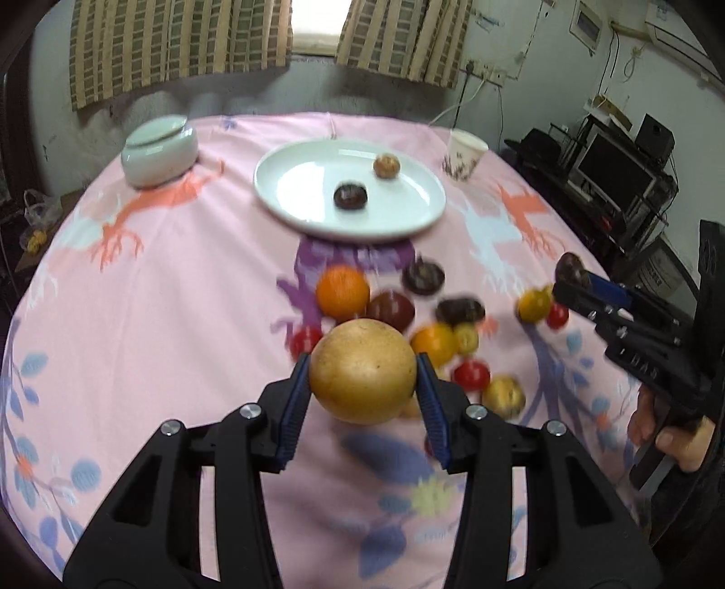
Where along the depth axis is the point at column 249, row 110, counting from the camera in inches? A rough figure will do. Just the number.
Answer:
33
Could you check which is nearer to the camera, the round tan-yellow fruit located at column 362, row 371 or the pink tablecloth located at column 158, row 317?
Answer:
round tan-yellow fruit
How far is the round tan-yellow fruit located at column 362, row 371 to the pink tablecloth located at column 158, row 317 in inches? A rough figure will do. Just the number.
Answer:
8
